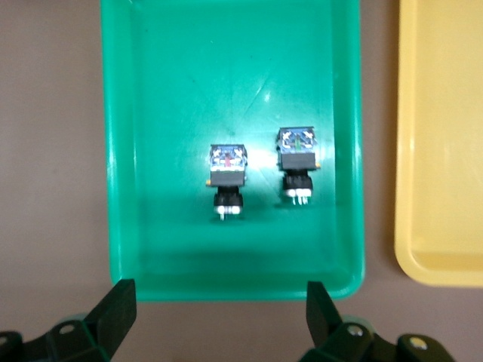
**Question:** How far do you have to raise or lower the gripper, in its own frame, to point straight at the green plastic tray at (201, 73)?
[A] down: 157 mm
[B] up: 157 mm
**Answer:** [B] up: 157 mm

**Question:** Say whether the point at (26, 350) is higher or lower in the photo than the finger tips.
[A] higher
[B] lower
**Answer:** [B] lower

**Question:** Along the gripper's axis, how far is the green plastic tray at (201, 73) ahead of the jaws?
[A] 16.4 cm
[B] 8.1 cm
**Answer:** [A] 16.4 cm

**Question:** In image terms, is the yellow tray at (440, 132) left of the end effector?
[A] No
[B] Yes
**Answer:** [A] No

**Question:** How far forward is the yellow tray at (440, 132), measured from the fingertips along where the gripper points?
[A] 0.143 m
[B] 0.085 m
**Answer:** [A] 0.143 m

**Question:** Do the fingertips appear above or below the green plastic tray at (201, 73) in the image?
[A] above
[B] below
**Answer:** [B] below

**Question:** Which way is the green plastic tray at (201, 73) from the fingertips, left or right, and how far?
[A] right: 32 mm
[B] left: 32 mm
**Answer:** [B] left: 32 mm

